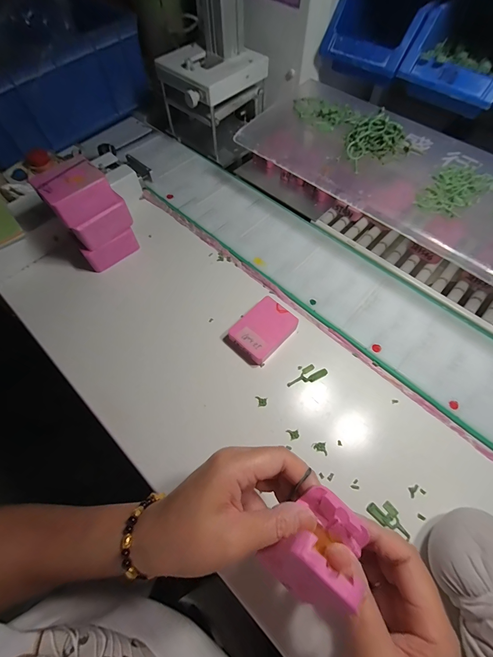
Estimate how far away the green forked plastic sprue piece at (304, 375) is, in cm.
33.7
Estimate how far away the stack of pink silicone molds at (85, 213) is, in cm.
37.7
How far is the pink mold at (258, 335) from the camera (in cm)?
35.3
